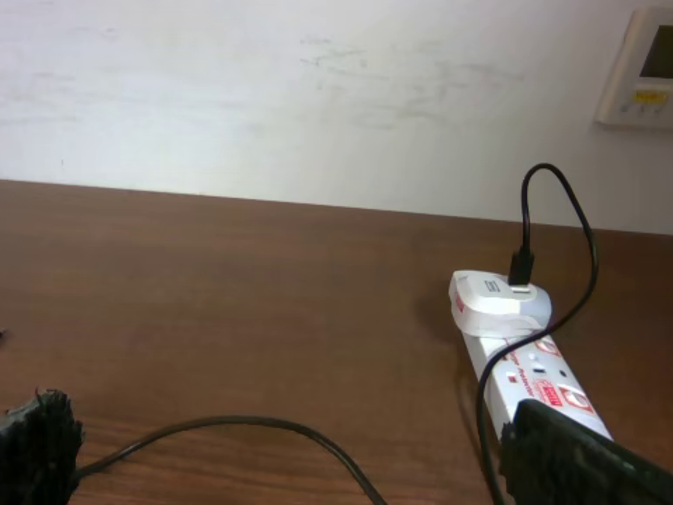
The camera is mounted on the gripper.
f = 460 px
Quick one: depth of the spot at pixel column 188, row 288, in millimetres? Close to 428 mm.
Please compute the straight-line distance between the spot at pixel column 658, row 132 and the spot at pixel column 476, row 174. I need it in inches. Roughly 8.4 in.
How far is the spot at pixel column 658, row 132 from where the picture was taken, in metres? The camera is 0.584 m from the spot at pixel column 658, row 132.
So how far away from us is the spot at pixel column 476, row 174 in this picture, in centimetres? Roughly 61.1 cm from the viewpoint.
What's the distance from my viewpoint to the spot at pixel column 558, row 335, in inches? Around 16.7 in.
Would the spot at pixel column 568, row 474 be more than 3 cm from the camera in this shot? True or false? true
